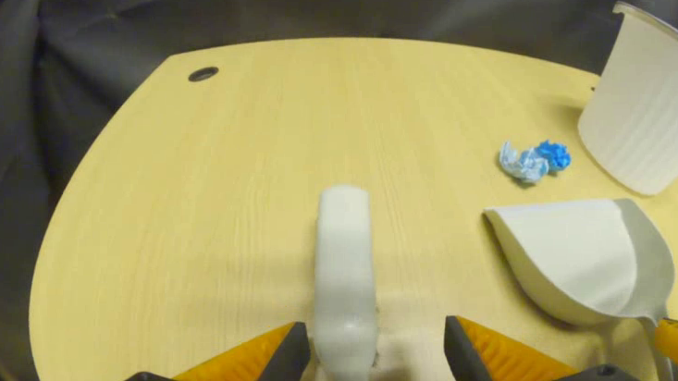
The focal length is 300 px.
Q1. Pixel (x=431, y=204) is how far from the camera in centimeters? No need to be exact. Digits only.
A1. 27

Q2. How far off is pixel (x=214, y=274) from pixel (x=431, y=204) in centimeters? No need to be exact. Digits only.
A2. 21

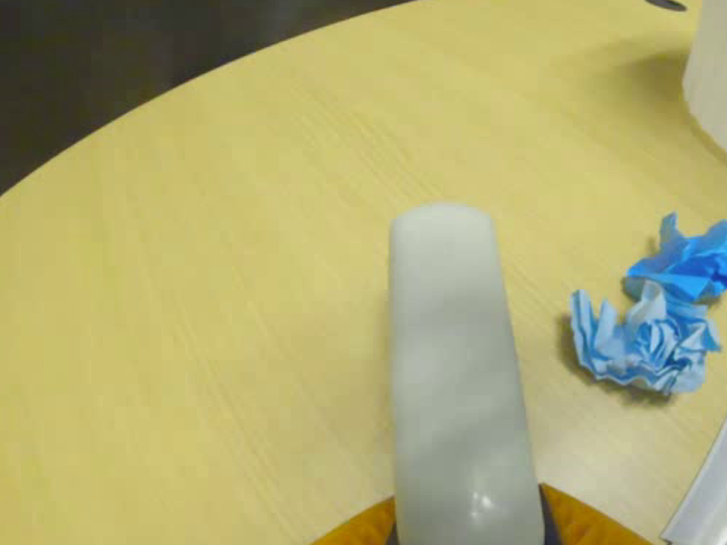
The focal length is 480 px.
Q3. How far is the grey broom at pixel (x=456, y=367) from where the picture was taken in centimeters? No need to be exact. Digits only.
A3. 12

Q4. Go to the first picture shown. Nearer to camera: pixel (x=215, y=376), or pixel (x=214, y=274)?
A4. pixel (x=215, y=376)

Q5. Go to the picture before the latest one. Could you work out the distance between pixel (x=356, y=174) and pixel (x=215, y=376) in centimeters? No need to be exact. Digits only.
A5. 25

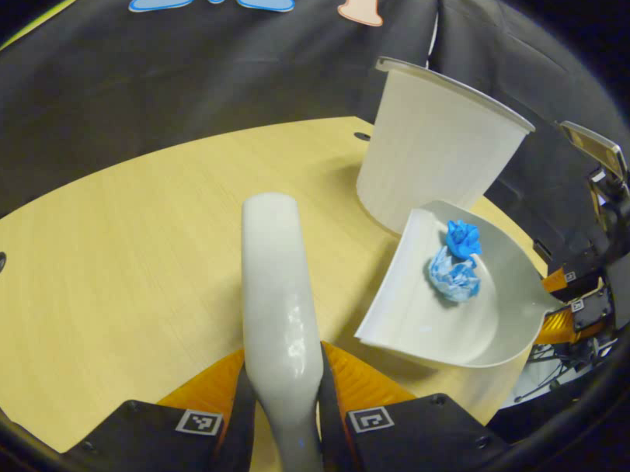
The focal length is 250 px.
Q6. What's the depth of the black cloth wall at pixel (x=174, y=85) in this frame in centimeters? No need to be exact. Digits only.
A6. 29

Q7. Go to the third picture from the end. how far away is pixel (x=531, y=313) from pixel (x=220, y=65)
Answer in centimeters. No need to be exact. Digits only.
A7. 63

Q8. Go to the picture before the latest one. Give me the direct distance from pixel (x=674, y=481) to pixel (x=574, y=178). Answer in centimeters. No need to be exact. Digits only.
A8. 19

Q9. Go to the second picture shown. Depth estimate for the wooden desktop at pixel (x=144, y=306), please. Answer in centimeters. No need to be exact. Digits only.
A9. 24

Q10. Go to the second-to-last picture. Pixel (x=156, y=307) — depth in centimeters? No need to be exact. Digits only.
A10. 24

